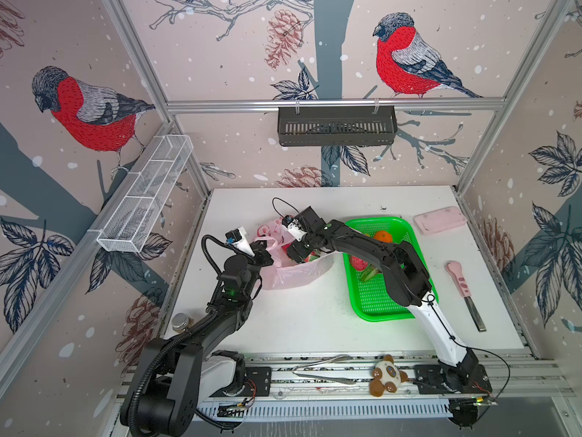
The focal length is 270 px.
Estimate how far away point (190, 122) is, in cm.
103.4
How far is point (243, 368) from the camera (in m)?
0.682
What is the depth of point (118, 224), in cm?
70.2
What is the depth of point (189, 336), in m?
0.482
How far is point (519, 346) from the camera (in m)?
0.817
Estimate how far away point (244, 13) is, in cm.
79.1
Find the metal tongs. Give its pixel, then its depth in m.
(299, 370), 0.774 m
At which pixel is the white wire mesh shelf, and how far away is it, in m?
(133, 223), 0.727 m
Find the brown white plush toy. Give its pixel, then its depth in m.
(386, 376), 0.725 m
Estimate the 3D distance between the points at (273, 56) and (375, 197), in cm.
70.2
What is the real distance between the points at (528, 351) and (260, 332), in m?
0.826
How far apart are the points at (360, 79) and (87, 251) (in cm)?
93.2
